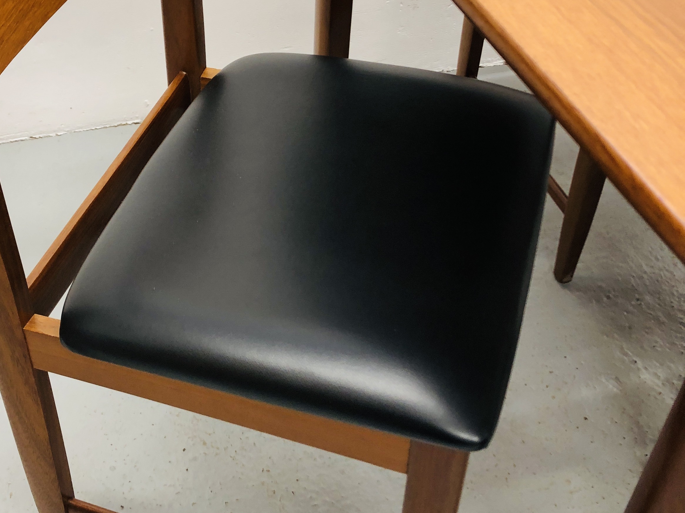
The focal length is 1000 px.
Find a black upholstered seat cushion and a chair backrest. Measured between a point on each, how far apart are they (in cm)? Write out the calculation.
Black upholstered seat cushion: pixel (330, 245), depth ≈ 86.8 cm
Chair backrest: pixel (19, 3), depth ≈ 79.8 cm
Difference across the image ≈ 32.0 cm
Depth difference = 86.8 - 79.8 = 7.0 cm
Straight-line distance = sqrt(difference across the image^2 + depth difference^2) = sqrt(32.0^2 + 7.0^2) = 32.8 cm
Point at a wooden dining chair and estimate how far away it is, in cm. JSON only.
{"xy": [238, 225], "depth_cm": 89.5}
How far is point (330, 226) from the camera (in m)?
0.885
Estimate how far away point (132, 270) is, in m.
0.867
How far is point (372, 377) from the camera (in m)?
0.782
